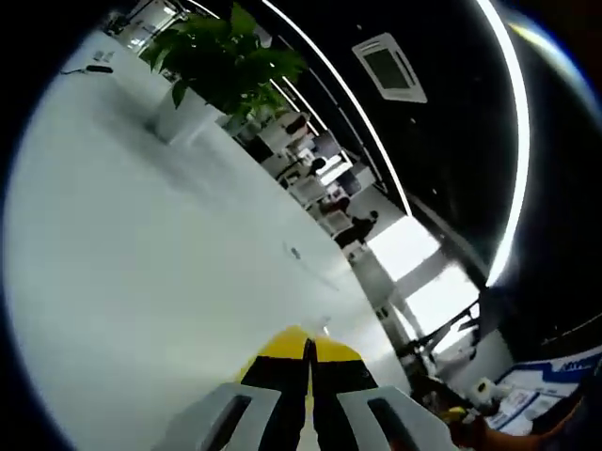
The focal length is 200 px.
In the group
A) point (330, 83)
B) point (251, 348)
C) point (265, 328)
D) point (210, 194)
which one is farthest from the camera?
point (330, 83)

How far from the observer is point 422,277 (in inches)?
164.58

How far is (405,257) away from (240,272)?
16.679 feet

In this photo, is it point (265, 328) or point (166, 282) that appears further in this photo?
point (265, 328)

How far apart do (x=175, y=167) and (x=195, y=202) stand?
0.298 feet

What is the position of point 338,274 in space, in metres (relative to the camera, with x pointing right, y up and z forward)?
(0.118, -0.136, 0.843)

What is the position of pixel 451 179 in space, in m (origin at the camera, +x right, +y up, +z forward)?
(2.288, 1.035, 2.535)

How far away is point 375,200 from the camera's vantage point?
6.168 m

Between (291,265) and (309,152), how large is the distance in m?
3.118

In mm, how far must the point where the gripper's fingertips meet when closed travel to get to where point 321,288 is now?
455

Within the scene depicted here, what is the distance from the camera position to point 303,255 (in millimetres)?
626

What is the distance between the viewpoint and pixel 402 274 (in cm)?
451.6

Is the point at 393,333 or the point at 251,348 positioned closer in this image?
the point at 251,348

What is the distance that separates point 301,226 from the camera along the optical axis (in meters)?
0.824

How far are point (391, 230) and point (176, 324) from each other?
5716 millimetres

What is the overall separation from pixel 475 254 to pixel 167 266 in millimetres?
4461

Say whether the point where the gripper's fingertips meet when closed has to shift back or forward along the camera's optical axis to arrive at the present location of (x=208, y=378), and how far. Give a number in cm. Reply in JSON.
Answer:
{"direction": "forward", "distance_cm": 2.0}

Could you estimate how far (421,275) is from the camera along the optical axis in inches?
166.21

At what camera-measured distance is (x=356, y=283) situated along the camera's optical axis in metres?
1.084

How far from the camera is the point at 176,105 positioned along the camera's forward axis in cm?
22.8

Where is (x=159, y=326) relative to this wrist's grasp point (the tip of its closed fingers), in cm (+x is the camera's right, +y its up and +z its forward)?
(-14.2, -2.9, 1.2)

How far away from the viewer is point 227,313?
22.9 cm

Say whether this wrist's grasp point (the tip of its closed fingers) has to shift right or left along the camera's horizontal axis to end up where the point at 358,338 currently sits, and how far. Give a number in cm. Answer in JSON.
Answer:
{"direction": "right", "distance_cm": 15.4}

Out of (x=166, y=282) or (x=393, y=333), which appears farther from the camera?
(x=393, y=333)

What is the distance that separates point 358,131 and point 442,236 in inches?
134.37

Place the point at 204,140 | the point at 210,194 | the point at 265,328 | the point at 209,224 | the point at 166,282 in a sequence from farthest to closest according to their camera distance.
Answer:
the point at 204,140
the point at 210,194
the point at 209,224
the point at 265,328
the point at 166,282

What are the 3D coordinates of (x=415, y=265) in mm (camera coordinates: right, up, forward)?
(2592, -549, 4439)
